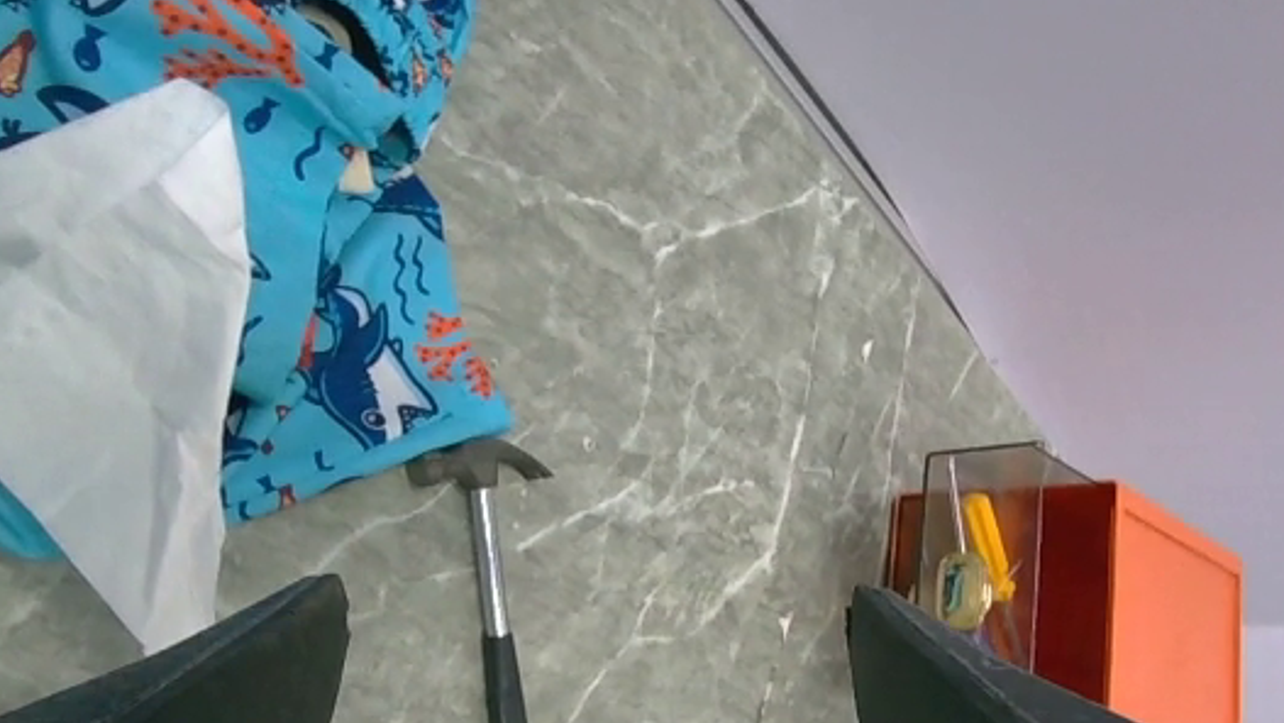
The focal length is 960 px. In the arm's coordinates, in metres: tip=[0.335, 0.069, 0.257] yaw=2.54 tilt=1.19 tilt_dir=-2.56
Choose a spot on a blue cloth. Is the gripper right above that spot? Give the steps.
Blue cloth: at (69, 1)
Going straight down, the gripper lands at: (134, 613)
Error right in the image ≈ -0.049 m
Error up in the image ≈ 0.176 m
Image right, in the arm's axes = (cos(yaw), sin(yaw)) = (cos(2.54), sin(2.54)) = (-0.824, 0.566)
Image up, in the arm's axes = (-sin(yaw), cos(yaw)) = (-0.566, -0.824)
Move = error right × image right + error up × image up = -0.049 × (-0.824, 0.566) + 0.176 × (-0.566, -0.824) = (-0.059, -0.173) m
New position = tip + move = (0.335, 0.069) + (-0.059, -0.173) = (0.276, -0.104) m
Length of the move = √((-0.059)² + (-0.173)²) = 0.183 m
Lined up (within 0.02 m)? 0.183 ≥ 0.02, so no
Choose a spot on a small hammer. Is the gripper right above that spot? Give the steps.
Small hammer: at (472, 465)
Going straight down, the gripper lands at: (134, 613)
Error right in the image ≈ 0.123 m
Error up in the image ≈ 0.065 m
Image right, in the arm's axes = (cos(yaw), sin(yaw)) = (cos(2.54), sin(2.54)) = (-0.824, 0.566)
Image up, in the arm's axes = (-sin(yaw), cos(yaw)) = (-0.566, -0.824)
Move = error right × image right + error up × image up = 0.123 × (-0.824, 0.566) + 0.065 × (-0.566, -0.824) = (-0.138, 0.016) m
New position = tip + move = (0.335, 0.069) + (-0.138, 0.016) = (0.197, 0.085) m
Length of the move = √((-0.138)² + 0.016²) = 0.139 m
Lined up (within 0.02 m)? 0.139 ≥ 0.02, so no
